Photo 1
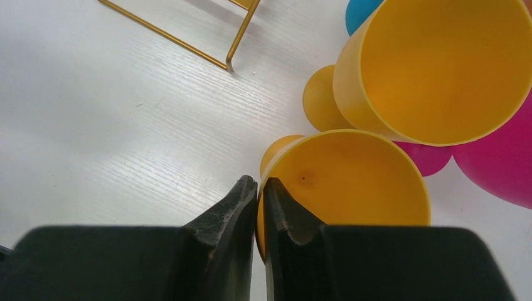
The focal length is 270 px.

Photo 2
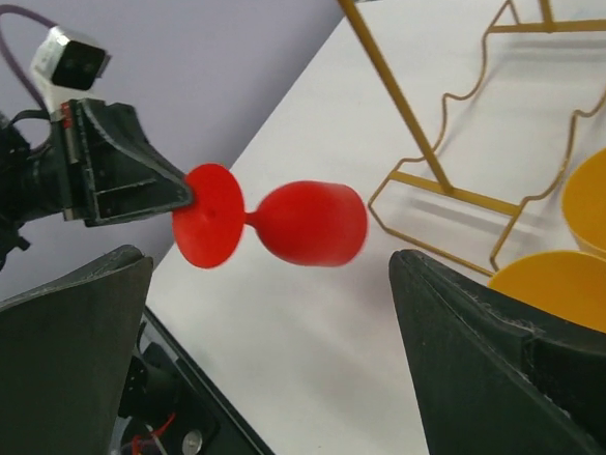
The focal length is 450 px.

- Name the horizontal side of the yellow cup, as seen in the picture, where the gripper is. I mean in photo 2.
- left
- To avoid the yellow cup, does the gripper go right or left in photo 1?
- left
